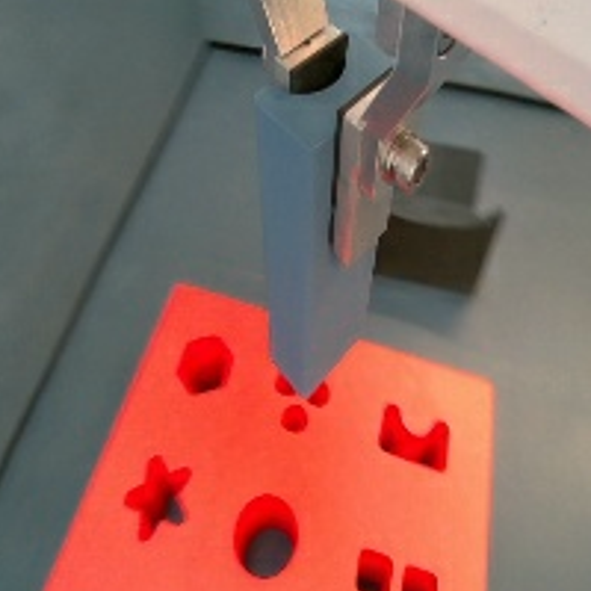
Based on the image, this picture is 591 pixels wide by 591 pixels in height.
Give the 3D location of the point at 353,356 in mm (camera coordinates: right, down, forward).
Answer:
(39, 31, 314)

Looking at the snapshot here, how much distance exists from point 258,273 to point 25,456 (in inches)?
8.20

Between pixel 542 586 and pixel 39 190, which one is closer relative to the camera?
pixel 542 586

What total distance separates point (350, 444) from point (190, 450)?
9.8 cm

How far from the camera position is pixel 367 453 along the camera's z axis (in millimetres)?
283

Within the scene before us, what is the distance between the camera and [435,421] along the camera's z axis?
0.292 metres

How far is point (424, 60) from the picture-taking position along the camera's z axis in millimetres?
97

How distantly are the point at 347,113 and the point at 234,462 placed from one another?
20.0cm

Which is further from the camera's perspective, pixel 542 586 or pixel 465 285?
pixel 465 285

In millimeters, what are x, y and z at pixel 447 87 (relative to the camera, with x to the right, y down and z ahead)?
(178, -183, 539)

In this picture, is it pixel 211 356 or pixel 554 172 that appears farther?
pixel 554 172

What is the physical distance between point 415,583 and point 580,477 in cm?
15.2

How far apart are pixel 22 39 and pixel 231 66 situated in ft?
0.756

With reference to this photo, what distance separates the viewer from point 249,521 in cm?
27.9

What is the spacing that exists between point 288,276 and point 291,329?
0.021 metres

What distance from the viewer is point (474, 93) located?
1.748ft

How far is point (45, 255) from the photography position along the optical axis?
0.376m

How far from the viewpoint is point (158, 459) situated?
11.19 inches

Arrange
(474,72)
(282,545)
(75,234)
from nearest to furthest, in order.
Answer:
(282,545) < (75,234) < (474,72)

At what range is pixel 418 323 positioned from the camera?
0.387m

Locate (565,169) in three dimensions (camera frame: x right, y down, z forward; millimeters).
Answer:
(279, -97, 472)

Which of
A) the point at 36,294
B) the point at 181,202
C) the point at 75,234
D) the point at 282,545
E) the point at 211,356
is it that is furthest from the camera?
the point at 181,202

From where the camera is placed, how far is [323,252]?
149 millimetres
